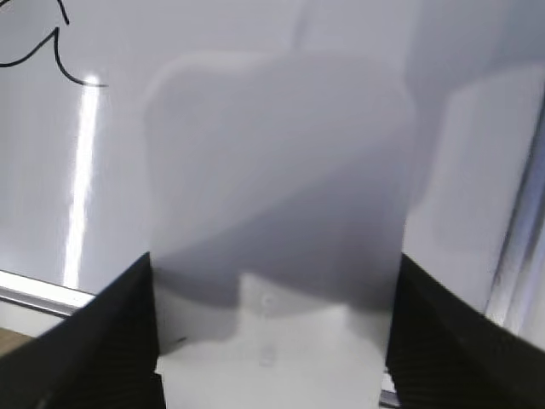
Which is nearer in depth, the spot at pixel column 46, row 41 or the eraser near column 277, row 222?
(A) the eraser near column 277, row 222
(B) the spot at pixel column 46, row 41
A
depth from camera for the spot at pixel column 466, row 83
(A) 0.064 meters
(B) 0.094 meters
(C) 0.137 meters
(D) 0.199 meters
D
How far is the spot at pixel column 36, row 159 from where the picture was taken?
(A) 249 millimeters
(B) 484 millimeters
A
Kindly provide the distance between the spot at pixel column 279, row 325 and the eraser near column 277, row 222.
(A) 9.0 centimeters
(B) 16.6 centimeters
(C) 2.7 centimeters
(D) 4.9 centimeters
C
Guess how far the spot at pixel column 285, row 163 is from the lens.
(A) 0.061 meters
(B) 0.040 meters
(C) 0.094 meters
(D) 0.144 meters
C
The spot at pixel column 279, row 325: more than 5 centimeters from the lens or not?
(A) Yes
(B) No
A
